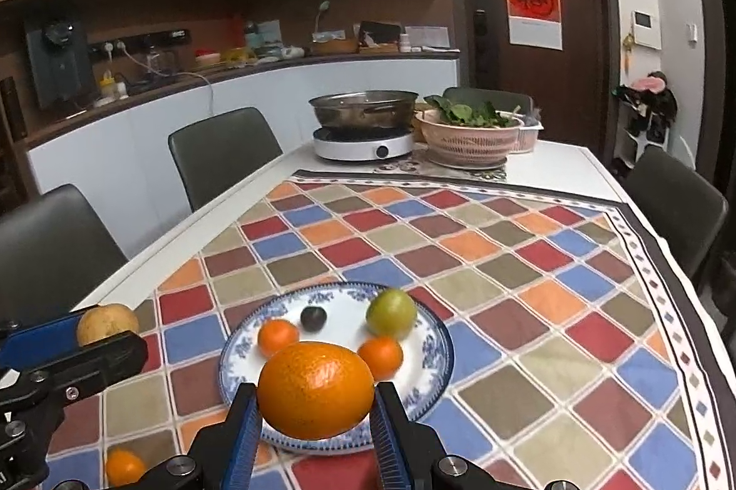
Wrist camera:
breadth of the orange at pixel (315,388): 3.6 cm
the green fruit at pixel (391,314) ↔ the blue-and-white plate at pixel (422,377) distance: 6.5 cm
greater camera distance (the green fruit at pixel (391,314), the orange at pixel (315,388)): the green fruit
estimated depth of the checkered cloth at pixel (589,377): 29.2 cm
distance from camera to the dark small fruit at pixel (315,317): 38.8 cm
